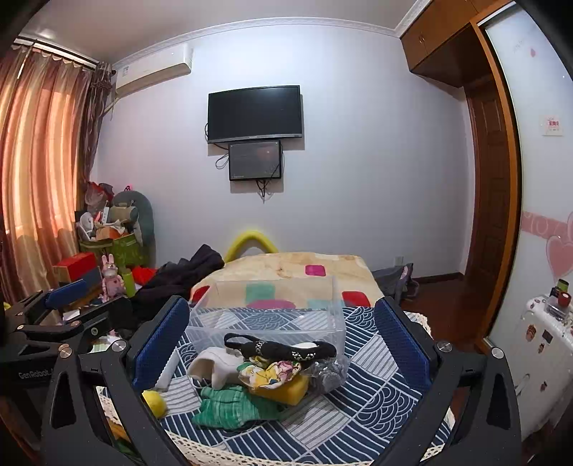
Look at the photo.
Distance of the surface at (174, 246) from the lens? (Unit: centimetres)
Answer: approx. 179.4 centimetres
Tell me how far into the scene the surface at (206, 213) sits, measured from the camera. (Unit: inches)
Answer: approx. 67.8 inches
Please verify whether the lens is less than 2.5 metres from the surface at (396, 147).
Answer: yes
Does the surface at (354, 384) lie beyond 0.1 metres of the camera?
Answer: yes
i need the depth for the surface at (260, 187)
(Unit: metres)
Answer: approx. 1.663 metres
